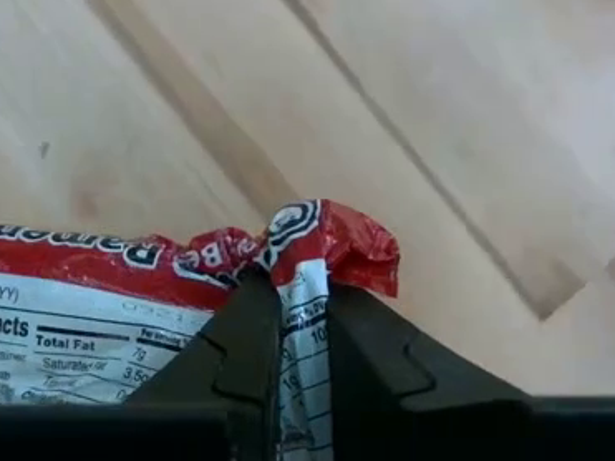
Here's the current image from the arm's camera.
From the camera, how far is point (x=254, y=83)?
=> roughly 14.9 cm
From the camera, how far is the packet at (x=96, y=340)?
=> roughly 10.5 cm
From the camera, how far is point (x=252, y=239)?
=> roughly 10.8 cm
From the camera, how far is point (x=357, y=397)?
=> roughly 7.3 cm
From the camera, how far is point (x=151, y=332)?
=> roughly 10.6 cm
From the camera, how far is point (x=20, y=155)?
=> roughly 13.9 cm
